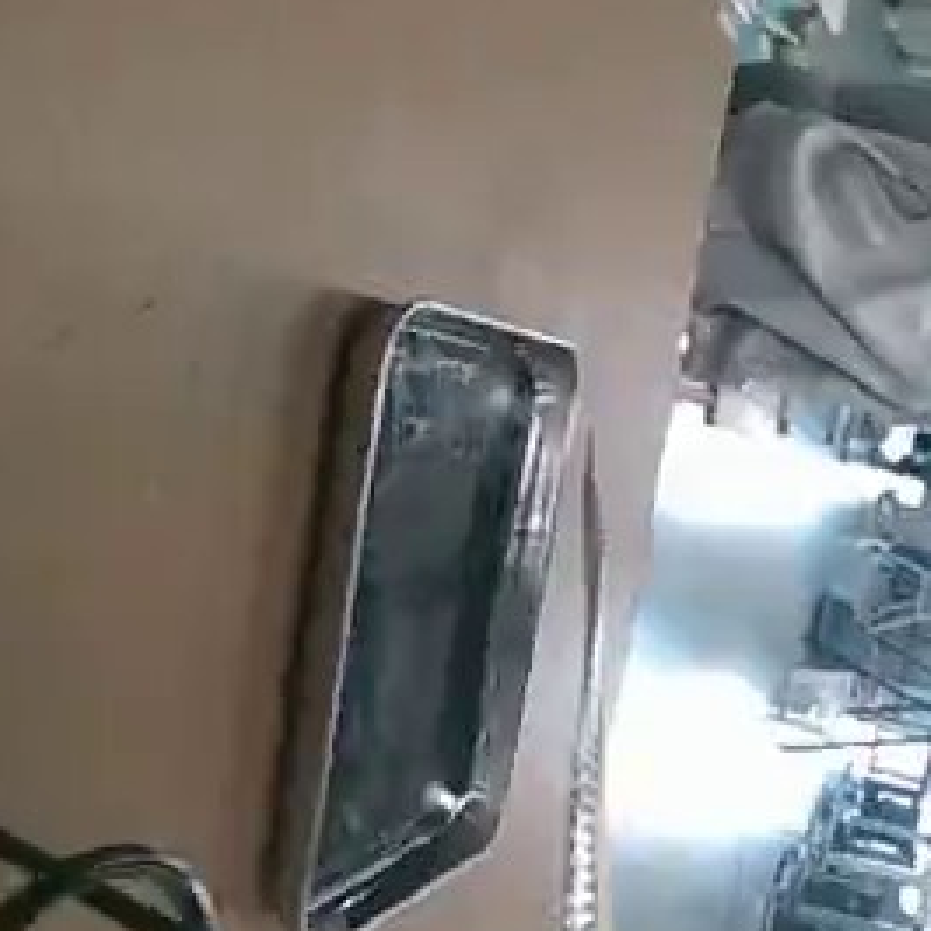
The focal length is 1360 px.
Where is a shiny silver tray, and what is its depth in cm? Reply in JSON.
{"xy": [456, 407], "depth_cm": 60.0}
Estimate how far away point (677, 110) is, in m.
0.80
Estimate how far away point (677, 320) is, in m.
0.88
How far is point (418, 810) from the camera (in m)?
0.65
